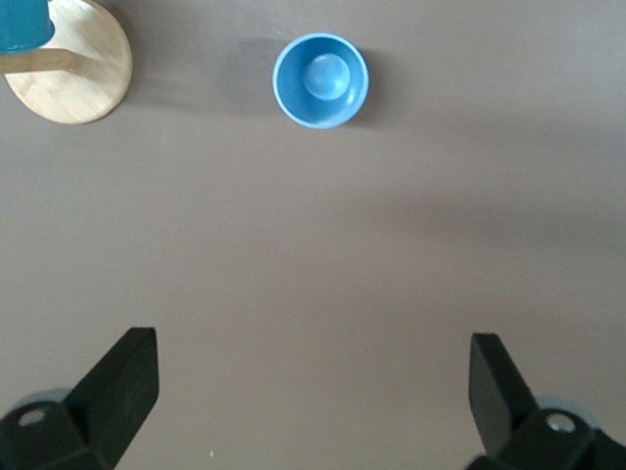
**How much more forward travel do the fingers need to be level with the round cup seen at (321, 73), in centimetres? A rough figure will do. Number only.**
39

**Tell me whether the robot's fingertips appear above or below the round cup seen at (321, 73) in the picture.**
below

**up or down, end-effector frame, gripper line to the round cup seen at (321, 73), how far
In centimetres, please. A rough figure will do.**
12 up

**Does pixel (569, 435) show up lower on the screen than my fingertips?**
yes

